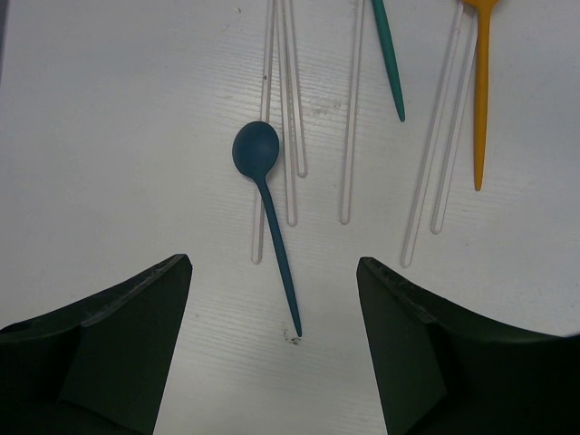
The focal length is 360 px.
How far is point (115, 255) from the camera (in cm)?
29.7
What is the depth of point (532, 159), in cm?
26.7
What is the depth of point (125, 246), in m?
0.296
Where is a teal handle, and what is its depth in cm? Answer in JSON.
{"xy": [266, 198], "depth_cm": 27.7}
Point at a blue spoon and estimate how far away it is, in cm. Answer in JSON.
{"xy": [256, 144], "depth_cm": 26.5}
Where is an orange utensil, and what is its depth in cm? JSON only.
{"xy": [482, 129], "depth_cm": 26.5}
